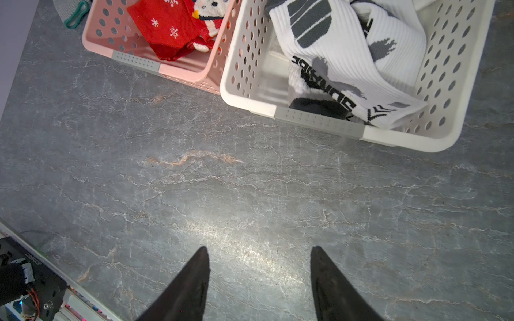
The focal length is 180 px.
how far r the fingers from the white basket at column 454, row 20
In inches, please. -> 10.5 inches
